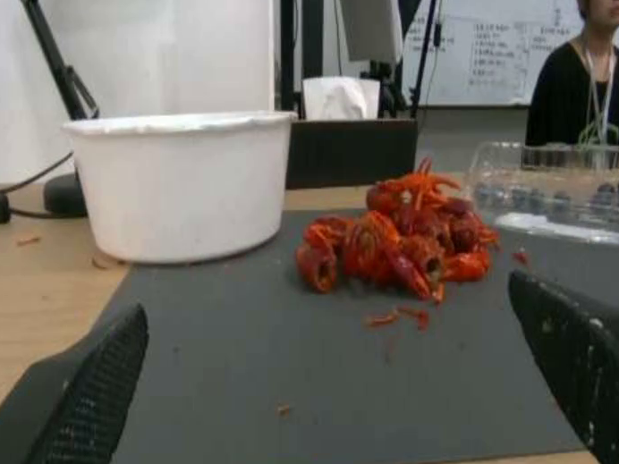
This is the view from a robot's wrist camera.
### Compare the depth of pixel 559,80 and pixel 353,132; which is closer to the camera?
pixel 353,132

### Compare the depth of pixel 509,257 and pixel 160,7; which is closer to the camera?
pixel 509,257

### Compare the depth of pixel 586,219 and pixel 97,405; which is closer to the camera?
pixel 97,405

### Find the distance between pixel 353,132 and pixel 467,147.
231.6 cm

